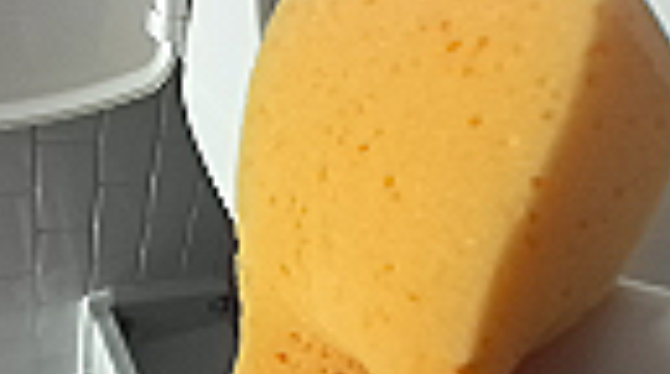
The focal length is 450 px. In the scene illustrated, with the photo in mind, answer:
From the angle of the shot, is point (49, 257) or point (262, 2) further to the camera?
point (49, 257)

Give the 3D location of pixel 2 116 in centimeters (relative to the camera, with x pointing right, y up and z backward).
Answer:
(-22.3, 4.7, -31.3)

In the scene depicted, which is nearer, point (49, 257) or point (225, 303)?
point (49, 257)

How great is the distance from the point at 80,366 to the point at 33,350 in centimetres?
9.5

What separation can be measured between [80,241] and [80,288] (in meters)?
0.105

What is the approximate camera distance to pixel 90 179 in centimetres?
69.4

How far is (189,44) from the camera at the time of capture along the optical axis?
32.7cm

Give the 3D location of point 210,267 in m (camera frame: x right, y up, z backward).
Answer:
(-0.260, -0.169, -0.956)

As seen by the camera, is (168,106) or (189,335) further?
(189,335)

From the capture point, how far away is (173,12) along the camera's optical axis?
1.046ft

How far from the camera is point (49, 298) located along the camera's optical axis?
0.770 m

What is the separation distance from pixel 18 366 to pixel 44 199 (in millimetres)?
353

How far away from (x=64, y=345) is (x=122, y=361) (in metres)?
0.193

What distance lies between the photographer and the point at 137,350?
0.909 meters

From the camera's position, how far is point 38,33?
1.012 feet

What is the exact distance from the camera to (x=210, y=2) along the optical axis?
0.986ft

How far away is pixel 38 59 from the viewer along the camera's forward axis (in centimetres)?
31.4
